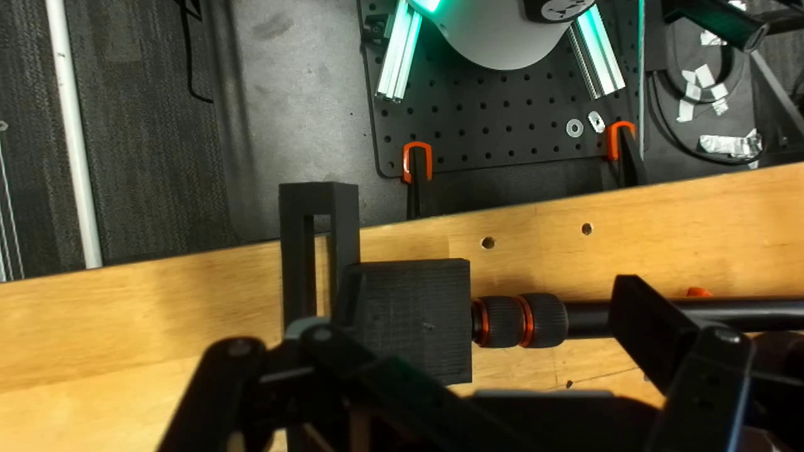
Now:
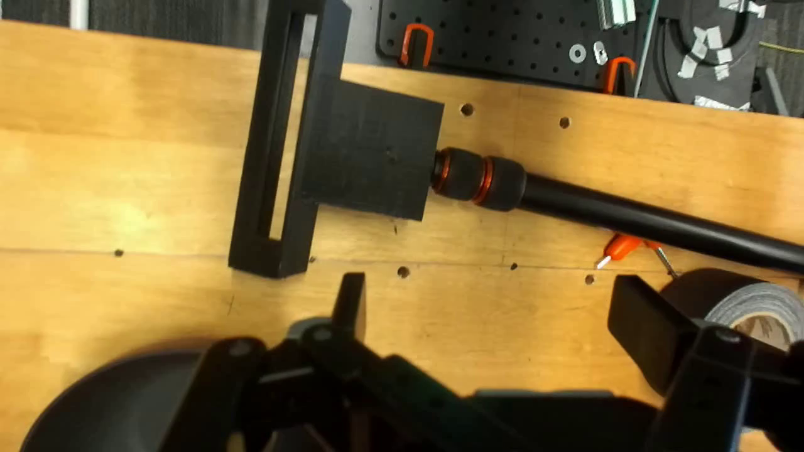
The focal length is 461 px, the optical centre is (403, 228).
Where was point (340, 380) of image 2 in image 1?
on the gripper
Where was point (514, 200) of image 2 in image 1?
[560, 335]
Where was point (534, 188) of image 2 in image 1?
[575, 315]
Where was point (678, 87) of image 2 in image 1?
[680, 131]
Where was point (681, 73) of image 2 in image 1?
[680, 117]
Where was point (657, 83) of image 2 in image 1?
[658, 133]
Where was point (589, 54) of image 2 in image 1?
[586, 126]
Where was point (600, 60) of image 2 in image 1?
[598, 129]
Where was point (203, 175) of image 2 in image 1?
hidden
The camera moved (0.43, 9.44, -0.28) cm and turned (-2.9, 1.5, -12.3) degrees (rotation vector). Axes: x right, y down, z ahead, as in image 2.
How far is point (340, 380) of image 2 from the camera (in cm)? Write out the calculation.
In image 1: it moves with the camera, so can't triangulate
Estimated depth ≈ 9.6 cm
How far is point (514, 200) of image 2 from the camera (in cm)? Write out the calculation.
In image 1: (560, 335)
Lens distortion: small
Corrected for the turn = (560, 335) rotated by (2.9, -1.5, 12.3) degrees = (522, 339)
Disparity in y = 339 − 200 = 139 px
Pixels from centre = 339 − 228 = 111 px
Depth = (focal length × move down − pixels from centre × move ahead) ÷ disparity = (461 × 9.44 − 111 × (-0.28)) ÷ 139 = (4351.84 − (-31.08)) ÷ 139 = 4382.92 ÷ 139 = 31.5 cm
